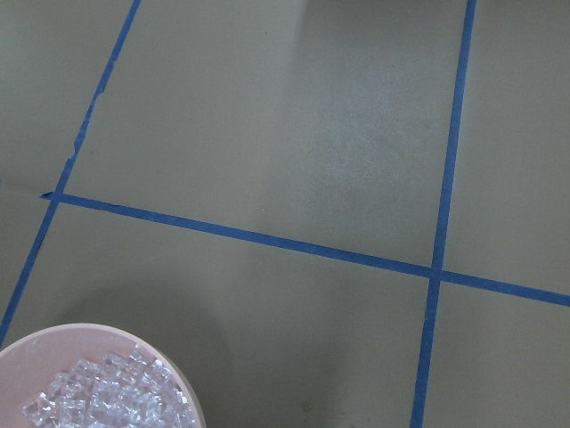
Let me know the depth of point <72, 388>. -> 35.5 cm
Let me know the depth of point <541, 222>. -> 39.7 cm
Let me know the depth of point <406, 388>. -> 36.4 cm
Let me know the depth of point <203, 35>. -> 49.3 cm
Let me know the depth of point <240, 79>. -> 47.1 cm
Let me know the depth of point <175, 60>. -> 48.6 cm
Could you estimate how far point <267, 56> is from the camera? -> 47.7 cm
